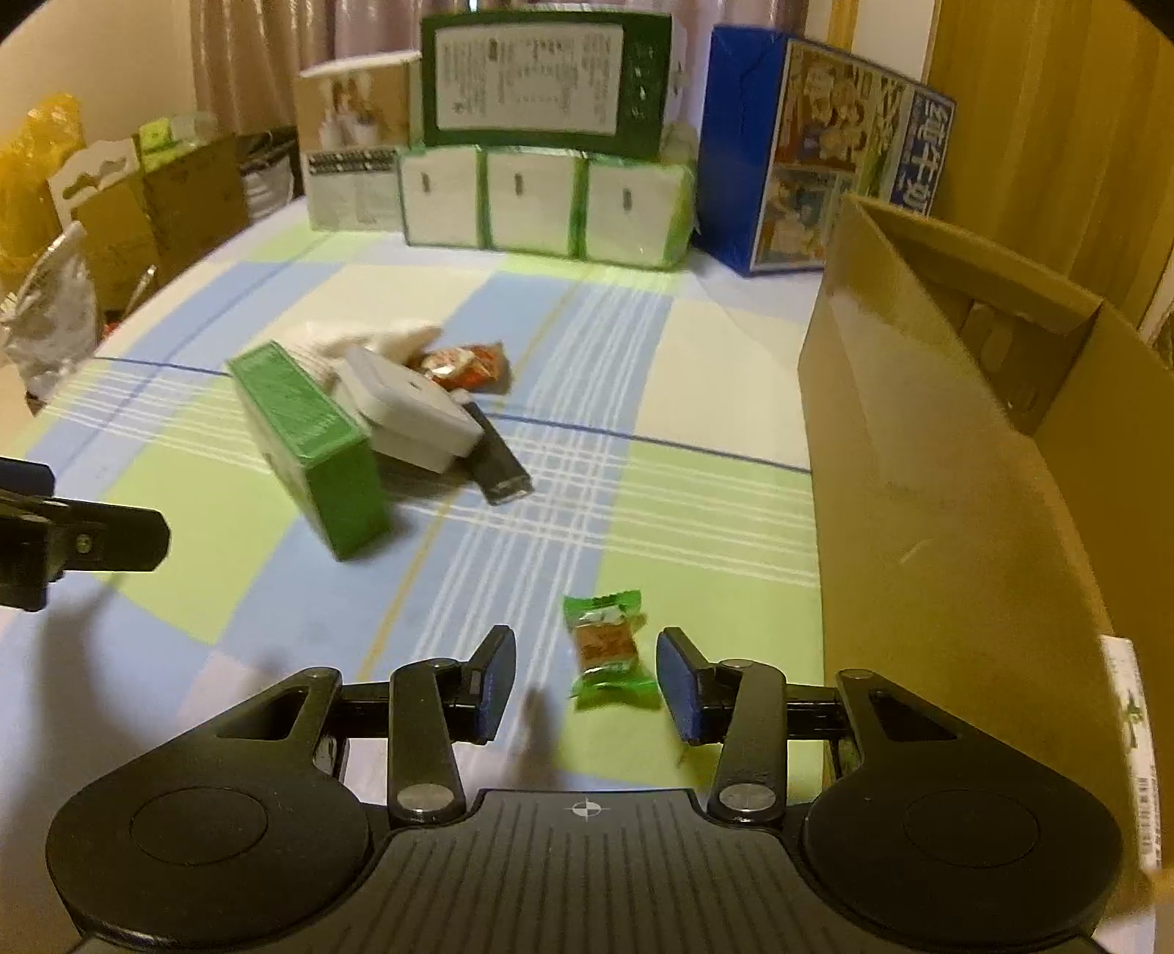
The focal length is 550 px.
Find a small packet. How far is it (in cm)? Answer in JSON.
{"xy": [601, 624], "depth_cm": 19.4}
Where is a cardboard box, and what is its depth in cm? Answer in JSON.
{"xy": [805, 124], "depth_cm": 33.9}
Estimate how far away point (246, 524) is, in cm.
23.0
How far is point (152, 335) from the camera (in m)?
0.351
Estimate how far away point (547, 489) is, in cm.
25.9
